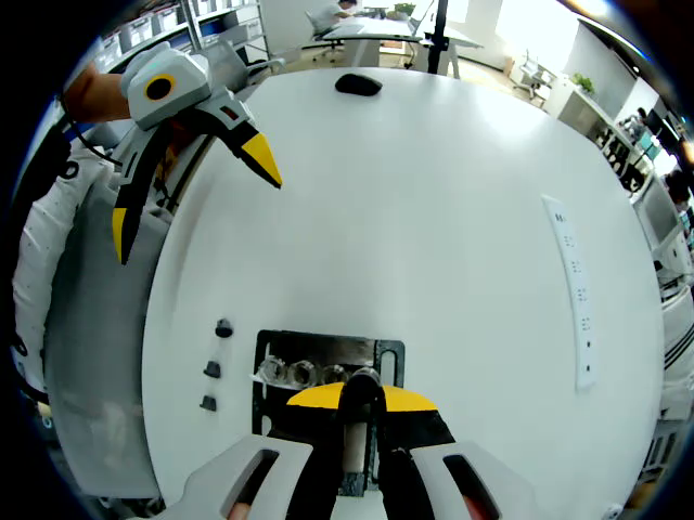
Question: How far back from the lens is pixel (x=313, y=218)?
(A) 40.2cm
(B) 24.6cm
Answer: B

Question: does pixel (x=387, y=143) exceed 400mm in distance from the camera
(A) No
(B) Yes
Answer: A

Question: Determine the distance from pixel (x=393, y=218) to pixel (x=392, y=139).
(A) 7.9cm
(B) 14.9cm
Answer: B

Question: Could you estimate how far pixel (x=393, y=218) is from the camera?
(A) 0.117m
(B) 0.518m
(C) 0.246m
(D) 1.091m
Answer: C

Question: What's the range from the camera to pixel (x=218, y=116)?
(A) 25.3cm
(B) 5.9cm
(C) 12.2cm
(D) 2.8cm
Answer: C

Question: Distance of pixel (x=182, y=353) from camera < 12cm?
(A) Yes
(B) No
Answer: B

